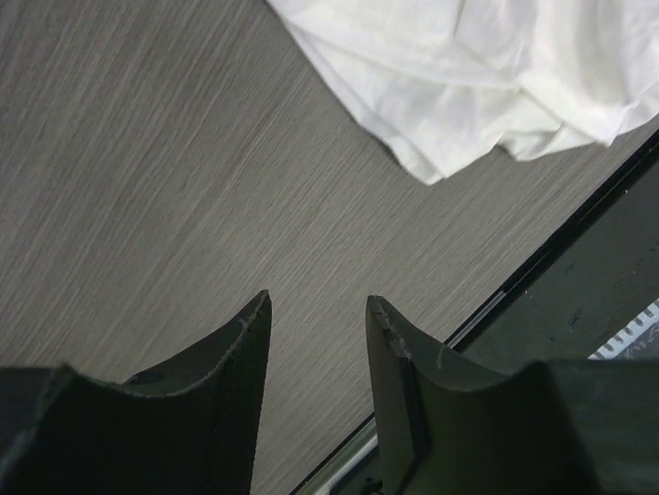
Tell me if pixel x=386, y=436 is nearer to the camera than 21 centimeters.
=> yes
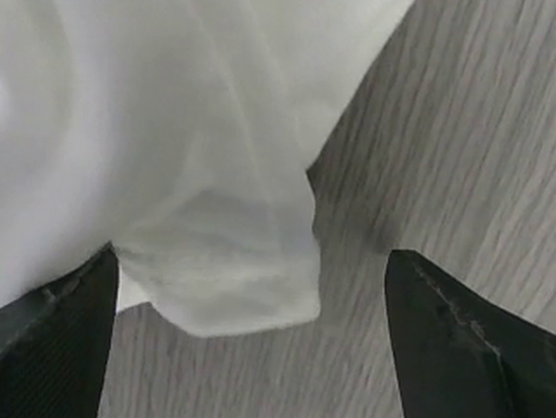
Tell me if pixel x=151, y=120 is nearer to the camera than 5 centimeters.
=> no
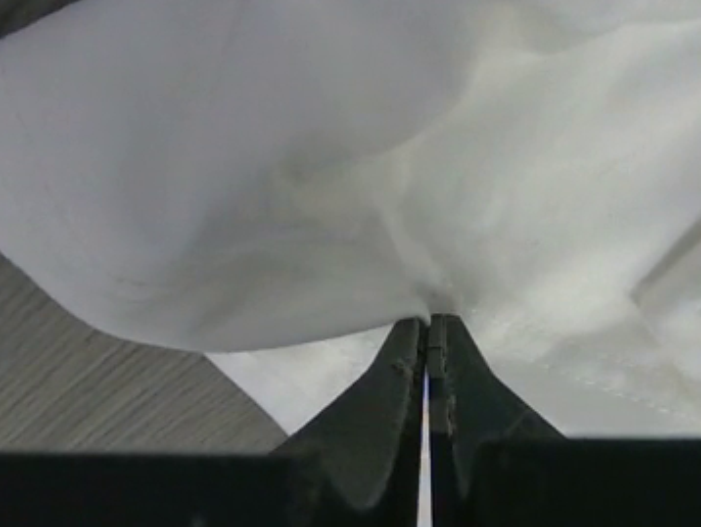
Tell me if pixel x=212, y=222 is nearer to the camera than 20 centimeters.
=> yes
